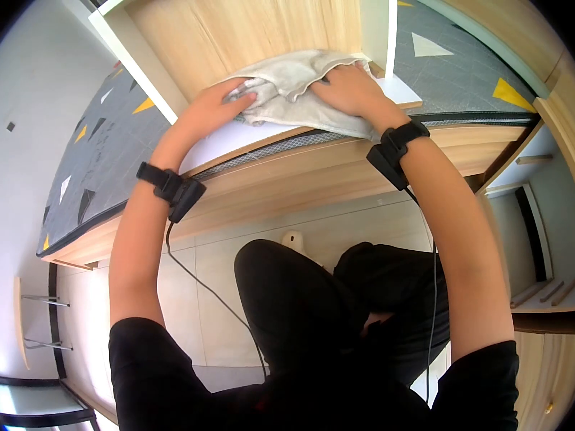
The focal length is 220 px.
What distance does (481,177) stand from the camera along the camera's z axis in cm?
51.2

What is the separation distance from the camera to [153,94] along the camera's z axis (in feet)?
0.743

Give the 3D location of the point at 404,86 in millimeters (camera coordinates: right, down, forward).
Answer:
(196, -219, 286)

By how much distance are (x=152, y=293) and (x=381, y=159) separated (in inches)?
13.68

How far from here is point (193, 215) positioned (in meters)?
0.504

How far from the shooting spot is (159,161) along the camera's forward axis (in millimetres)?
237

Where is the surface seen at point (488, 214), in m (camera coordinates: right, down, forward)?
(0.594, -0.017, 0.450)

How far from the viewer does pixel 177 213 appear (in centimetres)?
28.8

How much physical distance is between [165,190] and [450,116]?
0.436 meters

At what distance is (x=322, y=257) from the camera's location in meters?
0.705

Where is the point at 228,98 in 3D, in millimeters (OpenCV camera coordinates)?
(-87, -179, 294)

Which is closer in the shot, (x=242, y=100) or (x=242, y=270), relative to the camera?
(x=242, y=100)

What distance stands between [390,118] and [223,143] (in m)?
0.225

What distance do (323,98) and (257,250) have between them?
0.328 m

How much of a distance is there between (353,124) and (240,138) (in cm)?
15.7

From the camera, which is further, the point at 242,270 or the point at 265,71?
the point at 242,270

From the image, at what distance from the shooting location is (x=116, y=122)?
54.7 centimetres

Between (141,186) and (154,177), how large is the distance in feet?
0.068

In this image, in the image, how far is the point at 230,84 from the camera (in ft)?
0.902

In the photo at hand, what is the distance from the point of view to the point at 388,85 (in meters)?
0.298
